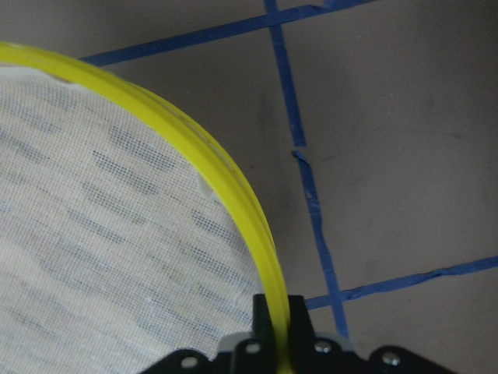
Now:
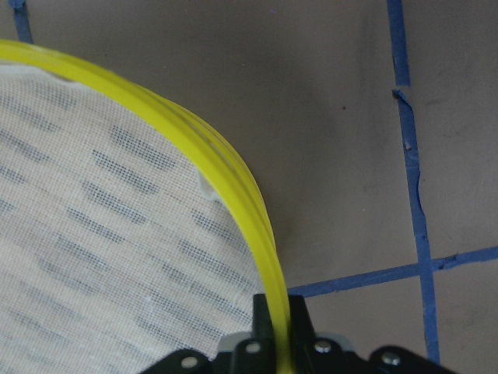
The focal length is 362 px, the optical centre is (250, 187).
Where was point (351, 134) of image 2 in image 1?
[260, 188]
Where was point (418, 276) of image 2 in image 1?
[330, 306]
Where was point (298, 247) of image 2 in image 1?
hidden
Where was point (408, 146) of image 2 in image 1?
[309, 196]
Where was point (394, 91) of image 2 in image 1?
[293, 152]
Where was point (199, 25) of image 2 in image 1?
hidden
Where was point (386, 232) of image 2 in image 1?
[297, 269]
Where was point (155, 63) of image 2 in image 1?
hidden
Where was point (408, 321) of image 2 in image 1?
hidden
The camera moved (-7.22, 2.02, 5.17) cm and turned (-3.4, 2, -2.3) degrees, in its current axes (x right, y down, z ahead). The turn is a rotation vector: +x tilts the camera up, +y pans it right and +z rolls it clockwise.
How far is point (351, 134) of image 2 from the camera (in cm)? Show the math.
Match in image 1: (260, 188)
Lens distortion: small
With the camera's turn undone = (260, 188) rotated by (3.4, -2, 2.3) degrees = (248, 167)
Parallax in x = 248 - 351 = -103 px
Pixels from centre = 248 - 250 = -2 px
Depth = (focal length * move right - pixels from centre * move ahead) / parallax = (362 * (-7.22) - (-2) * 5.17) / (-103) = (-2613.64 - (-10.34)) / (-103) = -2603.3 / (-103) = 25.3 cm
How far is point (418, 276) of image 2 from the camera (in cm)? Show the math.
Match in image 1: (330, 306)
Lens distortion: small
With the camera's turn undone = (330, 306) rotated by (3.4, -2, 2.3) degrees = (311, 285)
Parallax in x = 311 - 418 = -107 px
Pixels from centre = 311 - 250 = 61 px
Depth = (focal length * move right - pixels from centre * move ahead) / parallax = (362 * (-7.22) - 61 * 5.17) / (-107) = (-2613.64 - 315.37) / (-107) = -2929.01 / (-107) = 27.4 cm
